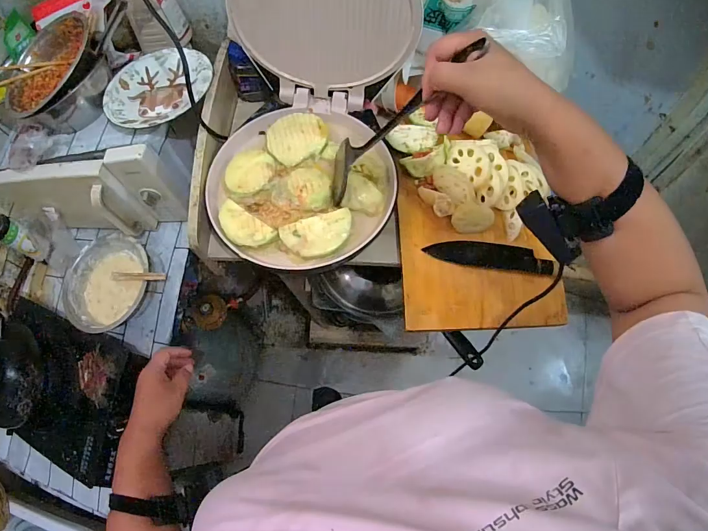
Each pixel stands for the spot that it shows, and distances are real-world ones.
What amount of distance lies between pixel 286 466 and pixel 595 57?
2.857ft

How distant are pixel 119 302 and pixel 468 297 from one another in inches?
25.81

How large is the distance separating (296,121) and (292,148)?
0.160 feet

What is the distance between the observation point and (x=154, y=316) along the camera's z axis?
726 mm

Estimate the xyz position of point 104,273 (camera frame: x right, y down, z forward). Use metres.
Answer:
(-0.514, 0.011, 0.710)

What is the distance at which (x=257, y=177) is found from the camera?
0.554 metres

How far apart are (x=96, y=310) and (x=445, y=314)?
2.224ft

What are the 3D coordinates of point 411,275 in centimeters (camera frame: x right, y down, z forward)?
(8.1, 1.4, 56.2)

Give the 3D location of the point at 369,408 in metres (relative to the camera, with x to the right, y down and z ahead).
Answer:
(0.018, 0.148, 0.400)

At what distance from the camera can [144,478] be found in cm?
36.9

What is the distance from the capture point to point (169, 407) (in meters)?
0.430

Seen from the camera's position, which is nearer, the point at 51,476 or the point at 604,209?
the point at 604,209

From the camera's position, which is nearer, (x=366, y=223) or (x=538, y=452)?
(x=538, y=452)

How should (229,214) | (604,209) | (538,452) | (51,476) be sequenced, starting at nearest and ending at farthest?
(538,452), (604,209), (229,214), (51,476)

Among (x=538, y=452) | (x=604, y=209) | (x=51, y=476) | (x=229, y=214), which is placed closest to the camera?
(x=538, y=452)

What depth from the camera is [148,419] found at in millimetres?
409

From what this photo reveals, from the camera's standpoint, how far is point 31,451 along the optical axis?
614mm

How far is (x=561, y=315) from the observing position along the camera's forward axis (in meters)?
0.544

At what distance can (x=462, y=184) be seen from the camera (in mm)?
558

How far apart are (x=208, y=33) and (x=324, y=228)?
19.75 inches

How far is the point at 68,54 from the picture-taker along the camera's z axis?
20.33 inches

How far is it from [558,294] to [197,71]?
0.689 metres
